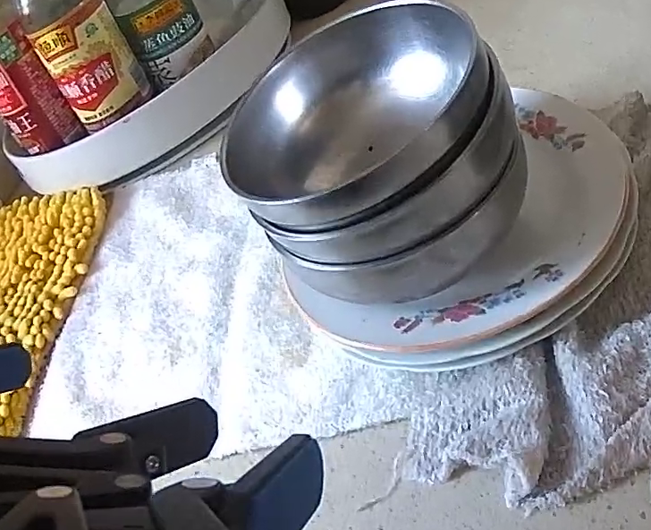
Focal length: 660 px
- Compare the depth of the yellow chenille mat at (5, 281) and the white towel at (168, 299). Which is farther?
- The yellow chenille mat is the farther one.
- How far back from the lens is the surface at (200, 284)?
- Estimated at 0.404 m.
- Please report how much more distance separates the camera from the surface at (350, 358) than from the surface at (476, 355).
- The gap is 0.053 m.
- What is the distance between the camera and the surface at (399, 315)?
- I'd say 0.289 m.
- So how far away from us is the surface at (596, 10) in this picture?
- Looks like 0.471 m.
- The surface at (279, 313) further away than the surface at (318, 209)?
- Yes
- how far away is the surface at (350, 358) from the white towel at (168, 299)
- 0.143 m or so.
